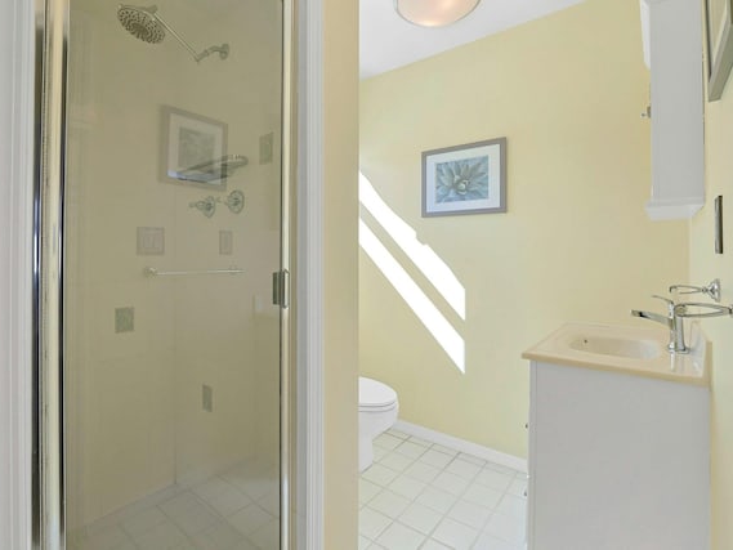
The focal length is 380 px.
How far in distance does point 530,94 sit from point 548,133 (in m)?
0.26

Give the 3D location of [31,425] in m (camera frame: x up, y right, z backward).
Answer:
(-0.24, -0.54, -0.58)

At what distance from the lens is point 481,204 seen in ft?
7.88

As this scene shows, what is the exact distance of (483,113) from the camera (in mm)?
2382

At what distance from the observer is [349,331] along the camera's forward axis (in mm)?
1119

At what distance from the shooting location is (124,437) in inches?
46.8

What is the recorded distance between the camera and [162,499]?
120 centimetres

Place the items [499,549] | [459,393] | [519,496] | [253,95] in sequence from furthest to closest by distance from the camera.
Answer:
[459,393], [519,496], [499,549], [253,95]

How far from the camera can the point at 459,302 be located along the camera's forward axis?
249cm

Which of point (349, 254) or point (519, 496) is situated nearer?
point (349, 254)

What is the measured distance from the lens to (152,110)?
1.14m

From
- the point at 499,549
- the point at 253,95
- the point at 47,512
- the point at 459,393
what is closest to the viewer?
the point at 47,512

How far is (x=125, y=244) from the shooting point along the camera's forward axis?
3.43ft

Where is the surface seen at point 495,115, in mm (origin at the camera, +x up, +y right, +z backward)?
(980, 787, -2343)

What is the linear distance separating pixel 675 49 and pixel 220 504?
2.17 metres

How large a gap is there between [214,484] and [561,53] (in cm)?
266

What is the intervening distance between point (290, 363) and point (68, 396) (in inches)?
19.6

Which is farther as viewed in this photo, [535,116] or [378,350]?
[378,350]

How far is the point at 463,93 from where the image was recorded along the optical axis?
2.46m

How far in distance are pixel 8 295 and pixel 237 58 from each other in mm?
1006

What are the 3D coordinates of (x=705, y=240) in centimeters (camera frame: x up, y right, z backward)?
(11, 111, -128)

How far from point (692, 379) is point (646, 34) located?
1261 mm

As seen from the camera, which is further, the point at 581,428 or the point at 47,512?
the point at 581,428
